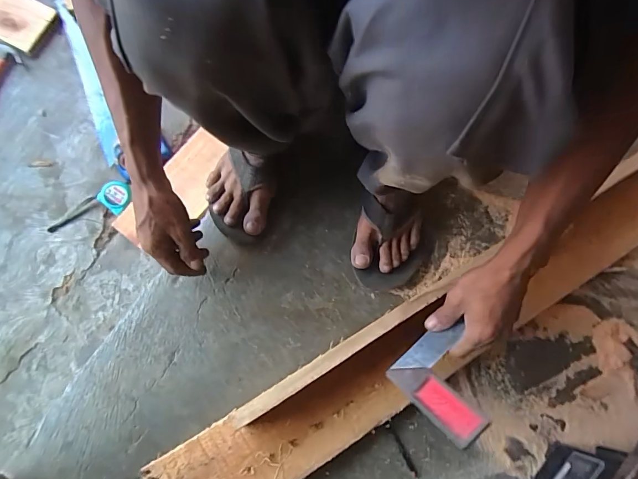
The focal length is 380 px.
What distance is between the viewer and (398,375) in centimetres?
45.5

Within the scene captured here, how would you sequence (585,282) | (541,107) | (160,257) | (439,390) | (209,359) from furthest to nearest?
(585,282) → (209,359) → (160,257) → (439,390) → (541,107)

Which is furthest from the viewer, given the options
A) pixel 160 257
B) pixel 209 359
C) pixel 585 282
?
pixel 585 282

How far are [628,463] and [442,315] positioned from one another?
0.206 meters

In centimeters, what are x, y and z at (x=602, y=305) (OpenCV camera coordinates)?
(43.5, 10.5, 59.2)

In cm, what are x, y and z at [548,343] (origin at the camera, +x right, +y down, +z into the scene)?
(34.7, 16.1, 57.4)

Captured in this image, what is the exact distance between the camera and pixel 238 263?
573mm

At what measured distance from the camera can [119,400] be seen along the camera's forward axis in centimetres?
49.4

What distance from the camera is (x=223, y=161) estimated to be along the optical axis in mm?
601

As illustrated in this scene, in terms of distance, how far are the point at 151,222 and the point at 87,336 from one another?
13.67 inches

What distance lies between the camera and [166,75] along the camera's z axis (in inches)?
9.04

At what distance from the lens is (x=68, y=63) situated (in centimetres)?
82.5

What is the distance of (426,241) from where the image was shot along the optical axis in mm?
609

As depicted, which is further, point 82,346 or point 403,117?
point 82,346

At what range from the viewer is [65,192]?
72.7 centimetres

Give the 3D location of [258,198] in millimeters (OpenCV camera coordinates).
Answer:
(-93, -58, 568)

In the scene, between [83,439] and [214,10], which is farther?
[83,439]

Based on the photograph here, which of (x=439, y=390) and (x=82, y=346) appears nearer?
(x=439, y=390)

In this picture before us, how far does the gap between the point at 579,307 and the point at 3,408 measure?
946mm

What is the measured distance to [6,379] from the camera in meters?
0.604

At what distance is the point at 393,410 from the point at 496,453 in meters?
0.167

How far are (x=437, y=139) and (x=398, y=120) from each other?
2.3cm

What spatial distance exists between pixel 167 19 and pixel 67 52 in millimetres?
836
